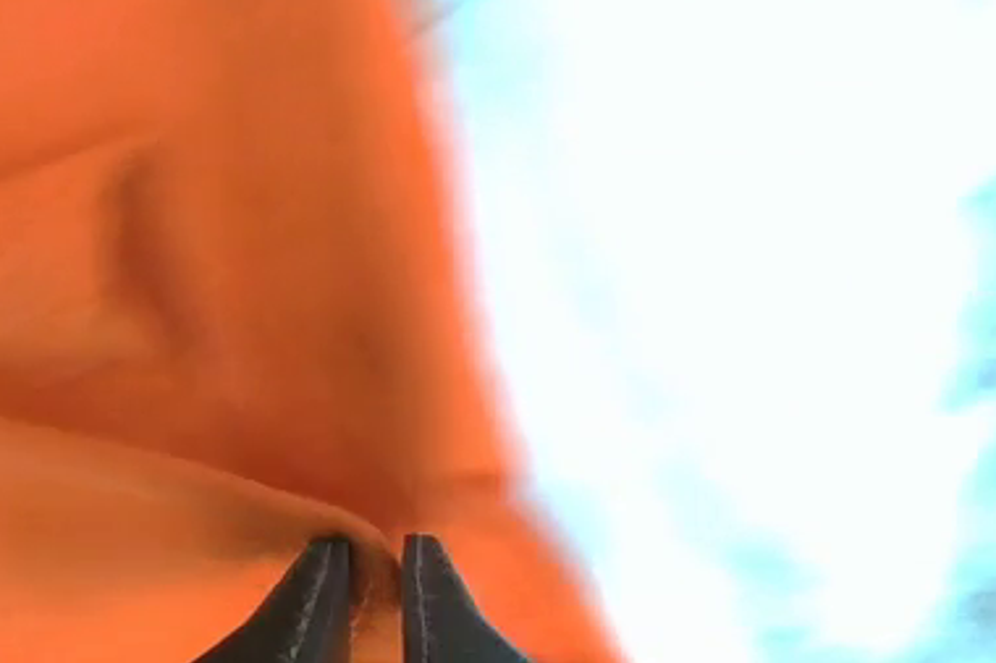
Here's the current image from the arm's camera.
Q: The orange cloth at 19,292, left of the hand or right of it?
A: Pretty sure it's left.
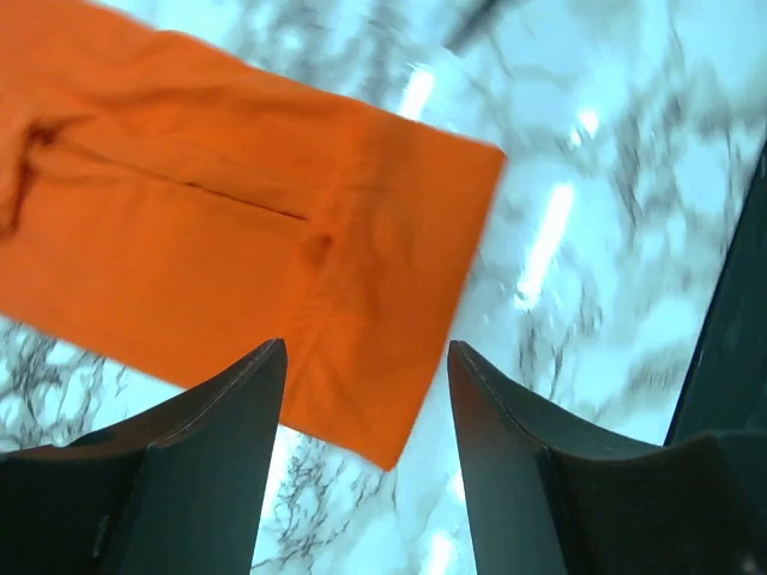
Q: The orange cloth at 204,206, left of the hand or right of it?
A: Pretty sure it's left.
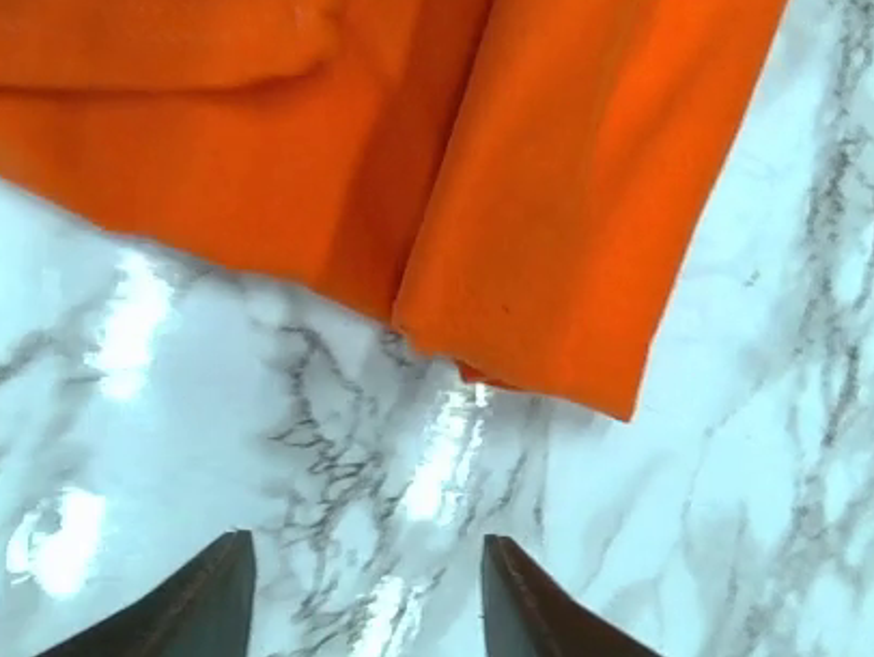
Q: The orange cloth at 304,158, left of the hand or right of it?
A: Pretty sure it's left.
